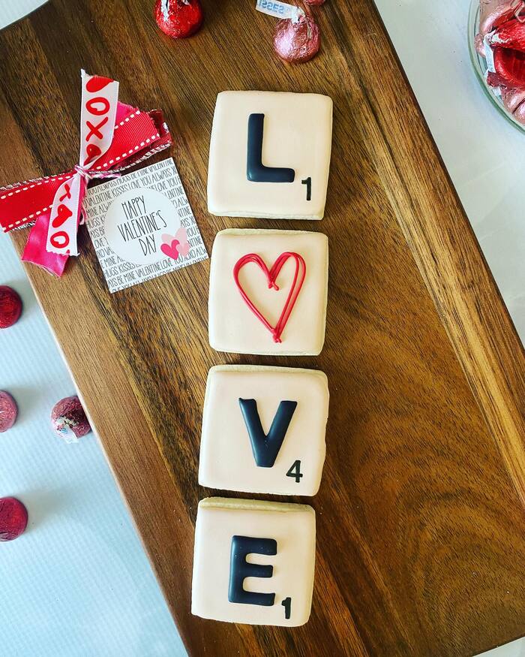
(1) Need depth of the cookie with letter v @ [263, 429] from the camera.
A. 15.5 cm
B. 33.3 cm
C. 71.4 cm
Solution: B
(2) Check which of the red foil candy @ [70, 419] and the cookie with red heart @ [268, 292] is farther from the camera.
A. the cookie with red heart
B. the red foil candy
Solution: B
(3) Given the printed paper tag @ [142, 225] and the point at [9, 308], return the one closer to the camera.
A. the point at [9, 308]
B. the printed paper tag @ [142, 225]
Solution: B
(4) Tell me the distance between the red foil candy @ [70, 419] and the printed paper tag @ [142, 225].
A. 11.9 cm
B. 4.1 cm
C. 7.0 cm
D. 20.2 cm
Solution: A
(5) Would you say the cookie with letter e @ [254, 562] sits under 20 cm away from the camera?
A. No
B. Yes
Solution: A
